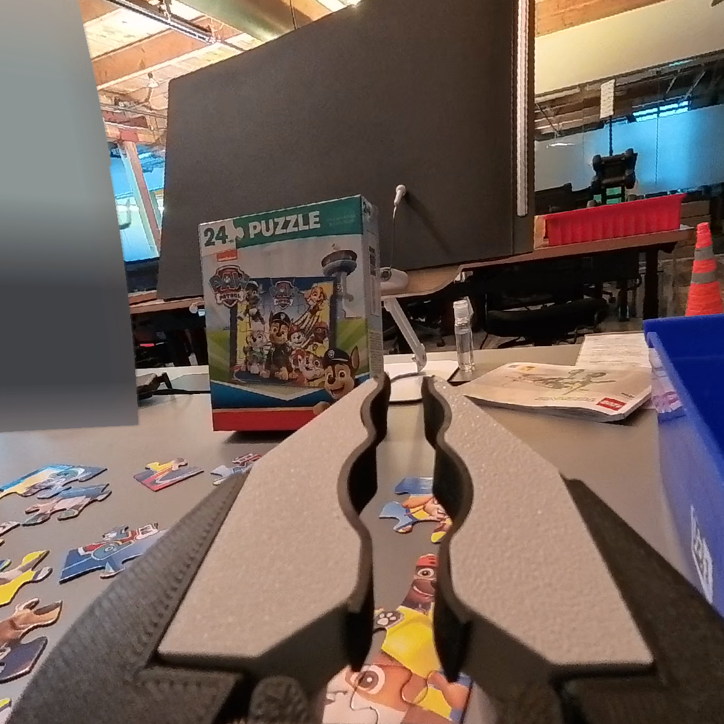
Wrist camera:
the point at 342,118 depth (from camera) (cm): 57
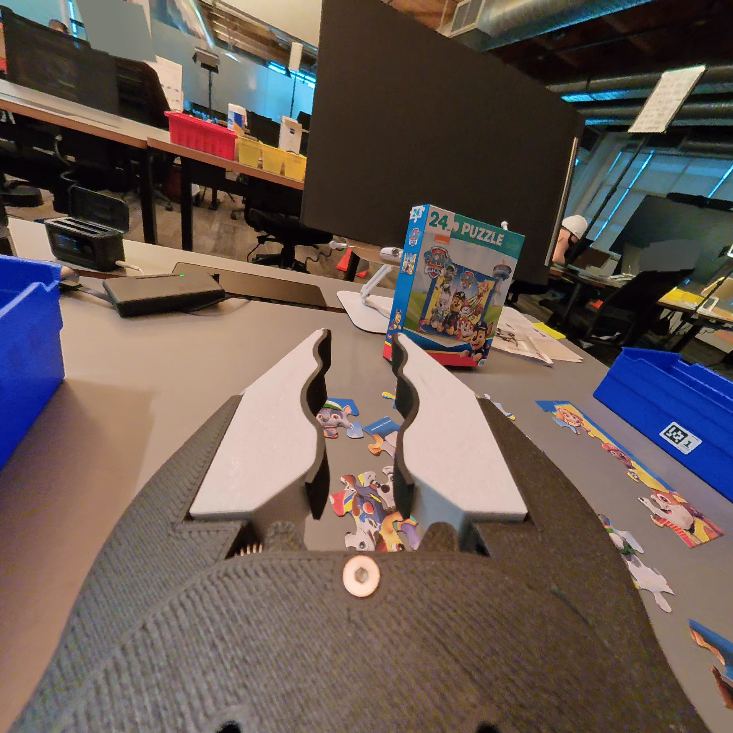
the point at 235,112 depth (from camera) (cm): 167
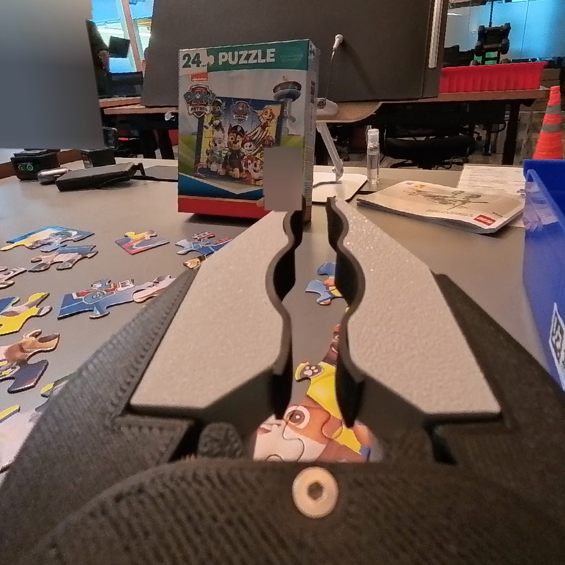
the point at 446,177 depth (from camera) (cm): 61
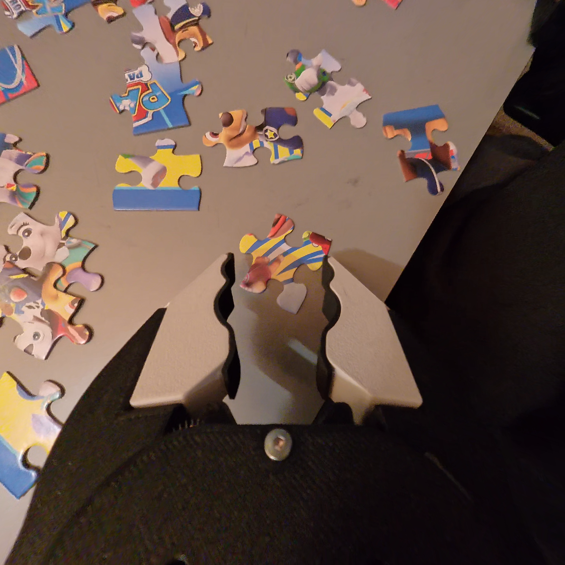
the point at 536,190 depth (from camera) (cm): 16
